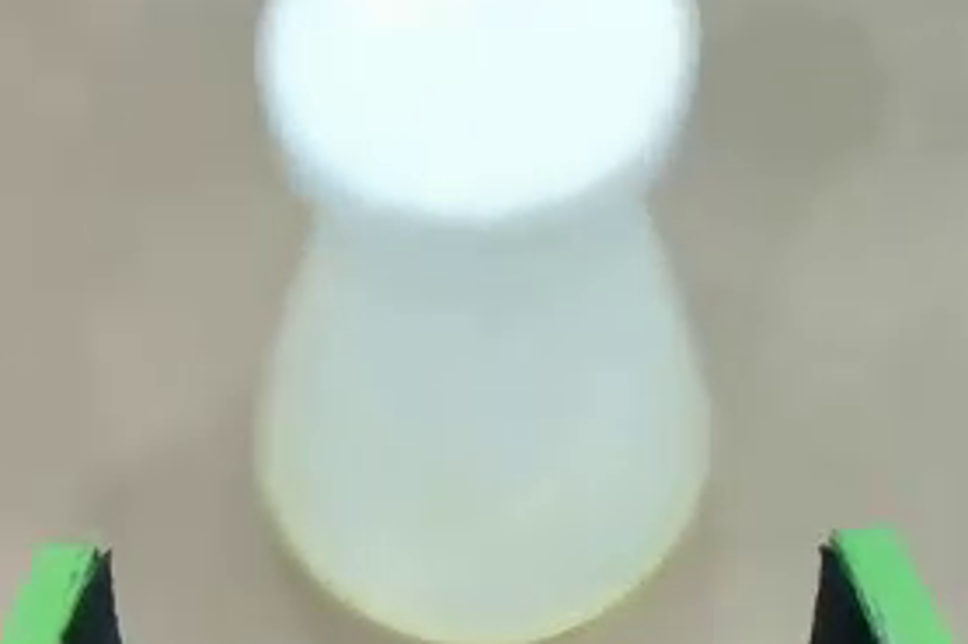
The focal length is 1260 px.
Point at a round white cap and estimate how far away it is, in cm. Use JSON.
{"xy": [482, 40], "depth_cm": 14.8}
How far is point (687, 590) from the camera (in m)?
0.282
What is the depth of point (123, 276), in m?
0.323
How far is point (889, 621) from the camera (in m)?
0.116
